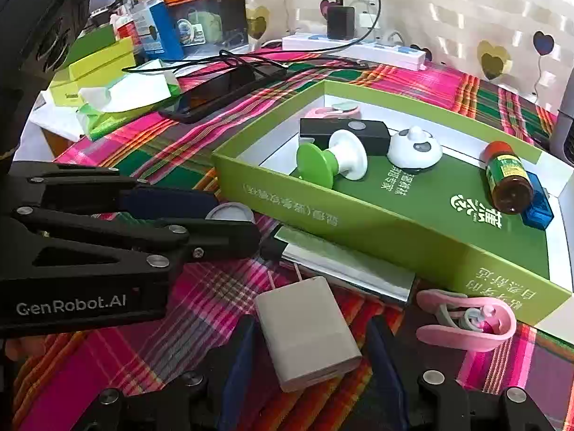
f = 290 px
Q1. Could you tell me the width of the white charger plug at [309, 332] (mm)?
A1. 31 mm.

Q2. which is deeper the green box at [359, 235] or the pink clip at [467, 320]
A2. The green box.

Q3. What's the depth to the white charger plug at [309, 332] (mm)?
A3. 106 mm.

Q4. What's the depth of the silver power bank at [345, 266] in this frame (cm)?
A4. 13.6 cm.

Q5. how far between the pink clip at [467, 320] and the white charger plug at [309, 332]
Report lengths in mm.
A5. 70 mm.

